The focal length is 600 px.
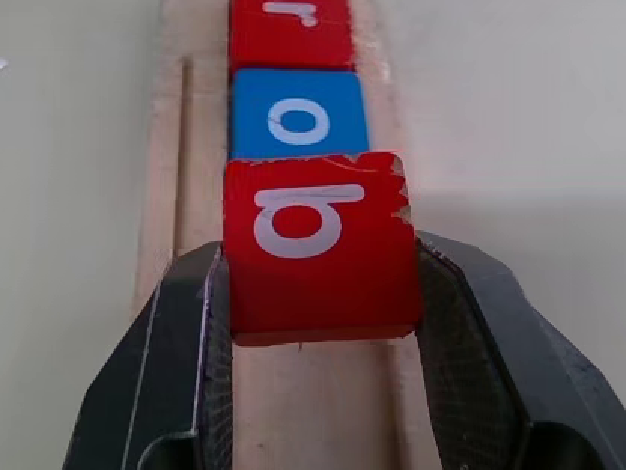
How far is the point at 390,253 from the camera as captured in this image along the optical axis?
94 mm

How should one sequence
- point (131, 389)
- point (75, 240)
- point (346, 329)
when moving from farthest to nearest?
point (75, 240) > point (346, 329) > point (131, 389)

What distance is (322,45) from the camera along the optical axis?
0.144 m

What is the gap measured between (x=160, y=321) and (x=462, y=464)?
0.135 feet

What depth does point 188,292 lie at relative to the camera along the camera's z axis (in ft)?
0.254

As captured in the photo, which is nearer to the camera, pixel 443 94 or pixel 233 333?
pixel 233 333

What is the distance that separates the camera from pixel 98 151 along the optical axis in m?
0.136

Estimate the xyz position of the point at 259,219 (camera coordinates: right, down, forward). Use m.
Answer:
(-0.009, -0.003, 0.096)

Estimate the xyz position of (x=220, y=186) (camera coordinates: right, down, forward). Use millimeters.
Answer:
(-20, -11, 128)

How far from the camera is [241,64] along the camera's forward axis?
140mm

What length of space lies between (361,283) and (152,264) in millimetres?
50

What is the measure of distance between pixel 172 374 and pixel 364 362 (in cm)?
5.8

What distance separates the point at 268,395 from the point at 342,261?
0.111 ft

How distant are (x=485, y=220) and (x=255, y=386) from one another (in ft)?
0.213

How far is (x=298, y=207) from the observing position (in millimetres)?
97

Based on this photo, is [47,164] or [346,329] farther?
[47,164]

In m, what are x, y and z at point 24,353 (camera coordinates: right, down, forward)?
(-0.057, 0.023, 0.112)

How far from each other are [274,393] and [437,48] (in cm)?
10.4

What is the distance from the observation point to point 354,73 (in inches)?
5.60

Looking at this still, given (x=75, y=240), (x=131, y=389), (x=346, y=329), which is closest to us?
(x=131, y=389)

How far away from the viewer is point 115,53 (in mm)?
150

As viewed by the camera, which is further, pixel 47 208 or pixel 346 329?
pixel 47 208

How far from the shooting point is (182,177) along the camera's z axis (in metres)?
0.130
